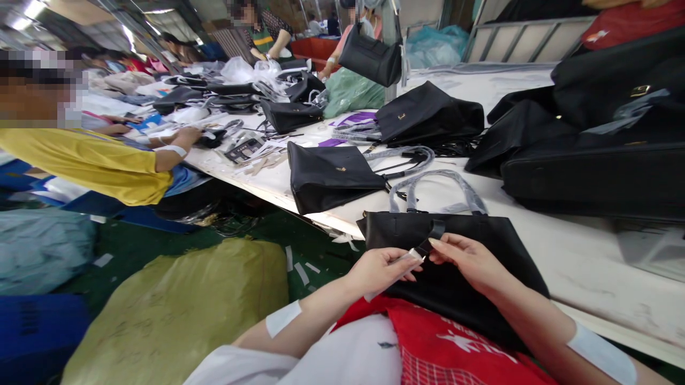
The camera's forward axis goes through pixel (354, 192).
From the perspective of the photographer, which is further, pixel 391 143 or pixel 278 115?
pixel 278 115

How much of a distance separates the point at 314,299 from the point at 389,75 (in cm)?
97.5

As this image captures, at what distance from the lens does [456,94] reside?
36.70 inches

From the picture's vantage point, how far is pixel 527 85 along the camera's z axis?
0.814 meters

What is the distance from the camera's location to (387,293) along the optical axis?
1.157 feet

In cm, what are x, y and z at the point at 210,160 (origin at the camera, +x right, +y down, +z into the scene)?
(-68.3, -20.0, 79.5)

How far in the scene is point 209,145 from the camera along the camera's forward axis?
2.808ft

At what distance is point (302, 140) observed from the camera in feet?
2.623

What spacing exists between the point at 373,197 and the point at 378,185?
0.051 m

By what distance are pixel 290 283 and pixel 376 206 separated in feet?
3.185

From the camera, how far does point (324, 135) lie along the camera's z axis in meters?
0.815

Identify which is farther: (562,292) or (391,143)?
(391,143)

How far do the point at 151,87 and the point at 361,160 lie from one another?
117.07 inches

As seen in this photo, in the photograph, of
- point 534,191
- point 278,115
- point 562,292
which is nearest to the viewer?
point 562,292

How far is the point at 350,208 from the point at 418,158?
1.150ft

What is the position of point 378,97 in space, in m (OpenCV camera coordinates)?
(0.128, -0.660, 0.882)

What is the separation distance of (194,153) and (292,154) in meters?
0.741

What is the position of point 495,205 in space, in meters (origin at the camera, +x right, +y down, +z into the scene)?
(0.348, 0.043, 0.416)

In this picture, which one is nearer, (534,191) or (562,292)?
(562,292)

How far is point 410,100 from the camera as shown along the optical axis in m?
0.667

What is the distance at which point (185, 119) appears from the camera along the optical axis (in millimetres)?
1144

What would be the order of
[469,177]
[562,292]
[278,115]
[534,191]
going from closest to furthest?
[562,292] → [534,191] → [469,177] → [278,115]

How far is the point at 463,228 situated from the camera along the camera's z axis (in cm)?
33.1
